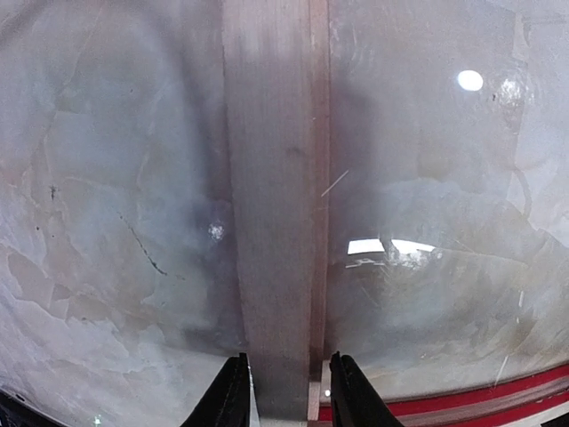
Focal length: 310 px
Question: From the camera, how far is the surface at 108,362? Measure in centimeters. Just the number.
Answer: 11.2

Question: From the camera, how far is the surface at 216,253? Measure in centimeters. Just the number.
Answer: 8.8

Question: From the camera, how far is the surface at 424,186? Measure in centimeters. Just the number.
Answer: 7.7

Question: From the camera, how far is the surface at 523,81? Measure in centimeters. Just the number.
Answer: 6.4

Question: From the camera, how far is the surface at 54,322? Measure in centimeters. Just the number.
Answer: 10.7

